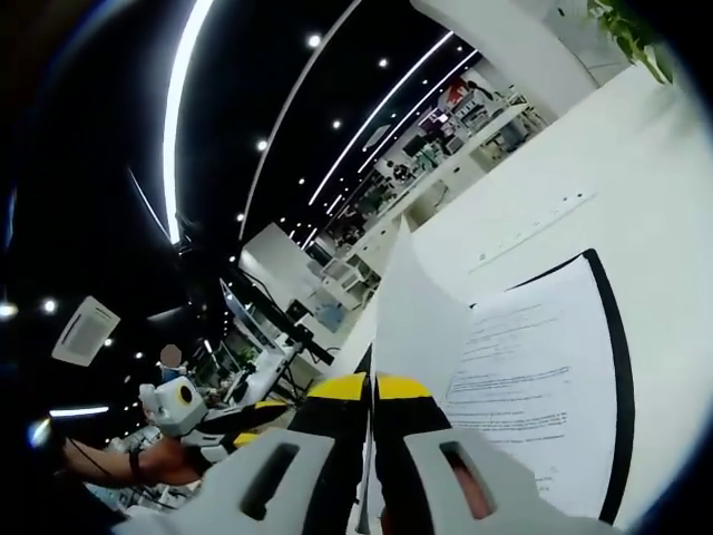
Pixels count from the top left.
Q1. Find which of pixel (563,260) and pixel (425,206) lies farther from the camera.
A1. Pixel (425,206).

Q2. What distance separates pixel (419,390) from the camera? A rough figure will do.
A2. ~9 cm.

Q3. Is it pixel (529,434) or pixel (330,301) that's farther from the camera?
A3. Pixel (330,301).

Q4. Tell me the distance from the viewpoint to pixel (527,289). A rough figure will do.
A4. ~25 cm.

